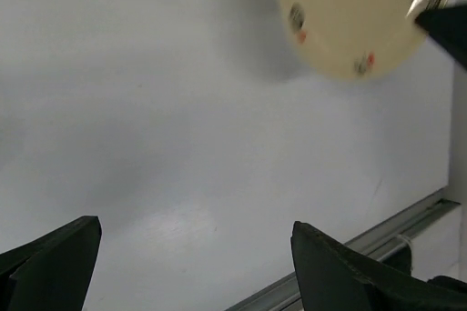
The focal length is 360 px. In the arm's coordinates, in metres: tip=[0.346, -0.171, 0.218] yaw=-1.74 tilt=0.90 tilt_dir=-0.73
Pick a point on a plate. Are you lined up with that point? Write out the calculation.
Plate: at (348, 15)
Going straight down, the gripper lands at: (75, 176)
Error right in the image ≈ 0.185 m
Error up in the image ≈ 0.132 m
Image right, in the arm's axes = (cos(yaw), sin(yaw)) = (cos(-1.74), sin(-1.74)) = (-0.168, -0.986)
Image up, in the arm's axes = (-sin(yaw), cos(yaw)) = (0.986, -0.168)
Move = error right * image right + error up * image up = 0.185 * (-0.168, -0.986) + 0.132 * (0.986, -0.168) = (0.099, -0.205) m
Goal = tip + move = (0.346, -0.171) + (0.099, -0.205) = (0.445, -0.376) m
Distance to move = sqrt(0.099^2 + (-0.205)^2) = 0.228 m
Lined up (within 0.02 m)? 0.228 >= 0.02, so no
